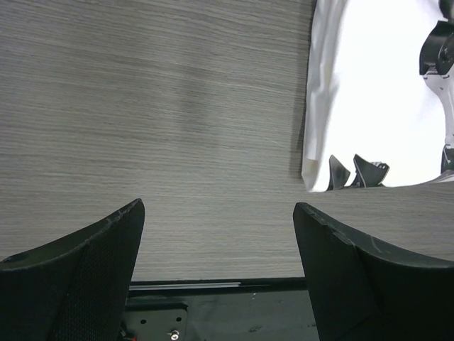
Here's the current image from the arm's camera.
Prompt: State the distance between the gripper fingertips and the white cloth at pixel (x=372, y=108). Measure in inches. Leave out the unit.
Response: 8.6

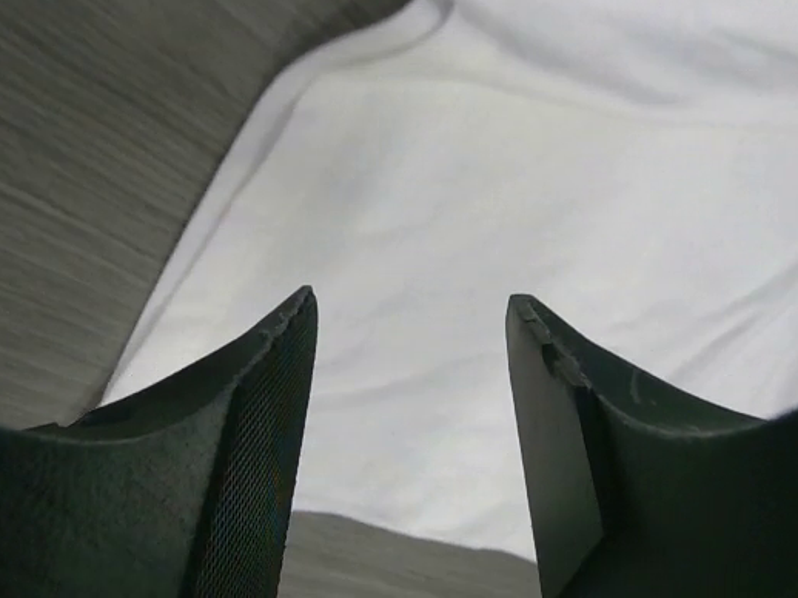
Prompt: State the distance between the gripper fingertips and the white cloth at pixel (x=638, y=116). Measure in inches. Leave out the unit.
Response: 7.1

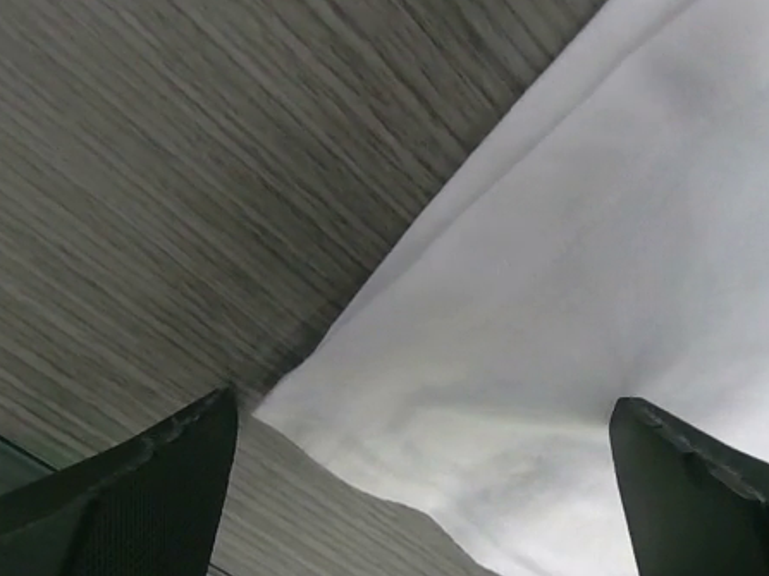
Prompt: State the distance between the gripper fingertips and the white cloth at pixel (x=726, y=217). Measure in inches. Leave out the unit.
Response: 2.9

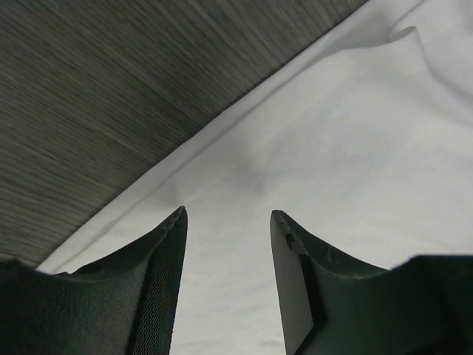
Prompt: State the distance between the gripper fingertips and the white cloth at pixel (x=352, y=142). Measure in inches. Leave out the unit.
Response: 3.6

